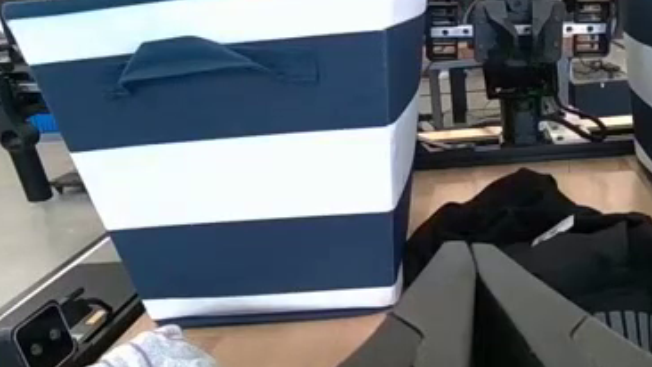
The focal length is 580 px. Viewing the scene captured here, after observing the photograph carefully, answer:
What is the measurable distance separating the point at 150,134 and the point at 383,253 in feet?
0.63

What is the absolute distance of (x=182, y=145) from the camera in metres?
0.43

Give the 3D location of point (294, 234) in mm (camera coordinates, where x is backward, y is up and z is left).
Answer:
(-448, -39, 22)

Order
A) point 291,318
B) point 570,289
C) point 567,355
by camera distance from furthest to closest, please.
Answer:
point 291,318
point 570,289
point 567,355

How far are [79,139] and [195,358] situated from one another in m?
0.18

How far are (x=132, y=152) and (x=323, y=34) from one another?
0.17 m

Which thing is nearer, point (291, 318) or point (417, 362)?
point (417, 362)

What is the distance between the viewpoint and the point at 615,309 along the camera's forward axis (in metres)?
0.34

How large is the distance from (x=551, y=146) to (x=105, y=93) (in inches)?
21.74

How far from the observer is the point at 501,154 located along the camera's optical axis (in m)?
0.77

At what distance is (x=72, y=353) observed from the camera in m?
0.49

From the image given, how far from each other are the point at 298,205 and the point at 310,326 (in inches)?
4.37

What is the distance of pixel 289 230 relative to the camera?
447 mm

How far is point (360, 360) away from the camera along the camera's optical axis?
62 mm

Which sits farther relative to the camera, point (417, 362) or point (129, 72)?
point (129, 72)

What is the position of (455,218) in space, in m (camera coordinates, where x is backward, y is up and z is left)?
(-0.522, -0.032, -0.120)

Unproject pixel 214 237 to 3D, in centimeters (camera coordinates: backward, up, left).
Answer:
(-46.9, -4.2, 8.4)

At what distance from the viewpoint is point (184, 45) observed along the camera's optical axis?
1.271 ft

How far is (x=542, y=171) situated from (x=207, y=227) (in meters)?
0.46

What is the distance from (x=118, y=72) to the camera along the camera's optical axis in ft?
1.37

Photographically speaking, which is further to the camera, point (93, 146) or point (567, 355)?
point (93, 146)

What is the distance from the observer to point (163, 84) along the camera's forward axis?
41.3 centimetres

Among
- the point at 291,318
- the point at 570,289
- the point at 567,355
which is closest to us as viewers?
the point at 567,355
